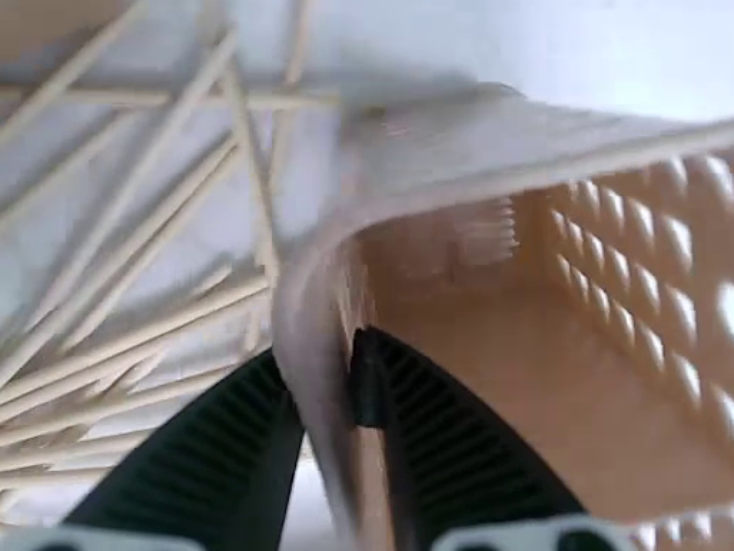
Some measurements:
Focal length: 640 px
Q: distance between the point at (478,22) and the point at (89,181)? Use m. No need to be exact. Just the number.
0.15
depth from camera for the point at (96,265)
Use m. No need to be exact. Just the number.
0.23
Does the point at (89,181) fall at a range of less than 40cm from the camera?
yes
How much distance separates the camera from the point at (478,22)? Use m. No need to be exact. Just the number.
0.23
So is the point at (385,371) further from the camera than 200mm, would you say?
no
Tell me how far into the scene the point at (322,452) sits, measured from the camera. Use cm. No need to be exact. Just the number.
12
